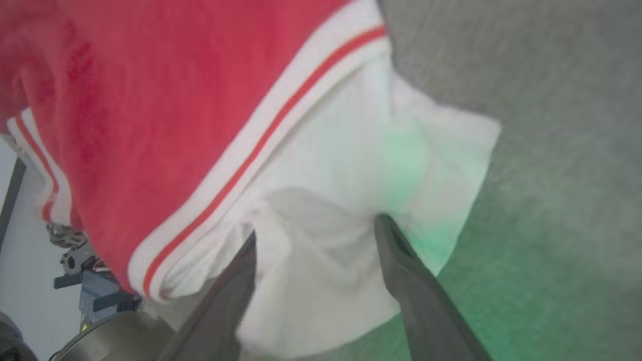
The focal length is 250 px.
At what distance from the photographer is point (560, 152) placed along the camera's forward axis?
0.230 feet

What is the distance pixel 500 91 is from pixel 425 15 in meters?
0.04

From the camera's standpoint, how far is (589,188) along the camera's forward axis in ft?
0.22

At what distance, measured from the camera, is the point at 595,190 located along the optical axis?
0.07 metres

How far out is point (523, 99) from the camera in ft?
0.24

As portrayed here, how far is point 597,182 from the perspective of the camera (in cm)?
6.7

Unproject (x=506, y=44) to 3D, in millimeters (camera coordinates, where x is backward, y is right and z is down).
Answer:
(-72, 56, -41)

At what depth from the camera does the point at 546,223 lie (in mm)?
74

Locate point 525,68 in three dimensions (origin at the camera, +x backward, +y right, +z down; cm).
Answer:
(-7.1, 6.1, -3.3)

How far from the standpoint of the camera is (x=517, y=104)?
0.07 meters

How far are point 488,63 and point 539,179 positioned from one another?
0.04 m

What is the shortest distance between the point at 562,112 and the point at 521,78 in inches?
0.59

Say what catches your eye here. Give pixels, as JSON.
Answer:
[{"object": "green glow", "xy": [501, 301]}]

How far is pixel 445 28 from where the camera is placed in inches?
3.11
